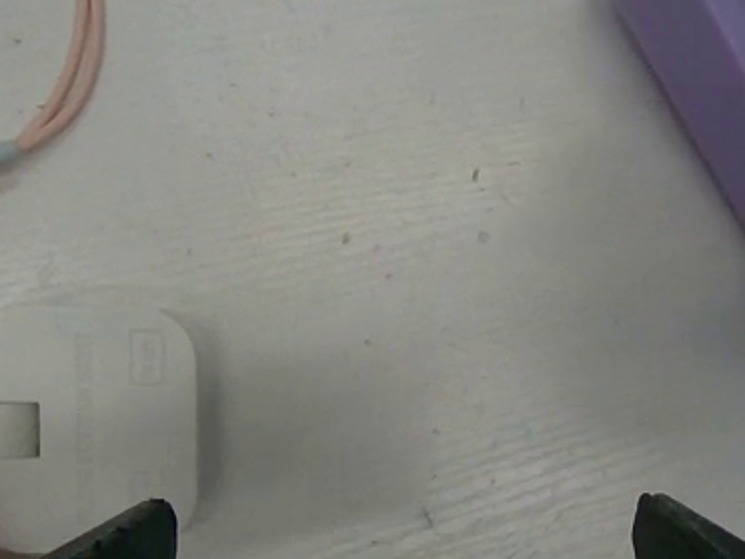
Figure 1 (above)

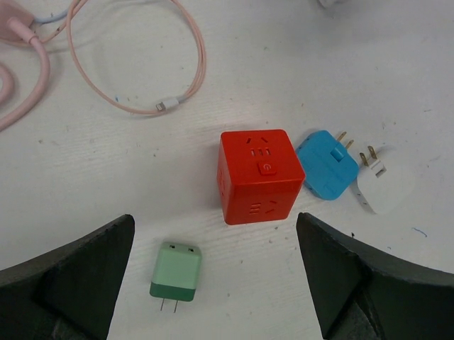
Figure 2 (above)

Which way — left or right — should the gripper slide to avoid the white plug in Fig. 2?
left
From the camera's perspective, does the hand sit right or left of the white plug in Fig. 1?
right
